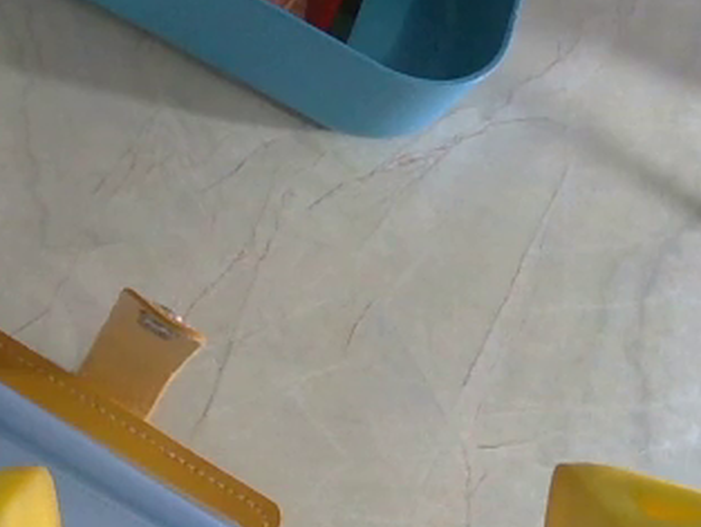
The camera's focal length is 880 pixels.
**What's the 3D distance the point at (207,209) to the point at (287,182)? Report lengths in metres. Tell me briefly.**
Straight-line distance, the point at (207,209) to the point at (287,182): 0.029m.

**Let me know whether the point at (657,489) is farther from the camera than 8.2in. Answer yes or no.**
no

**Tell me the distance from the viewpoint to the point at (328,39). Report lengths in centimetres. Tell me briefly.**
From the lens, the point at (328,39) is about 24.1cm away.

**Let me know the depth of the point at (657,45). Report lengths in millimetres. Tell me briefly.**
From the lens, the point at (657,45) is about 373mm away.

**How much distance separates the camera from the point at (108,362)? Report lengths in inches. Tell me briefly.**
Measured from the camera, the point at (108,362) is 8.6in away.

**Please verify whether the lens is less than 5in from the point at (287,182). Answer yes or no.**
no

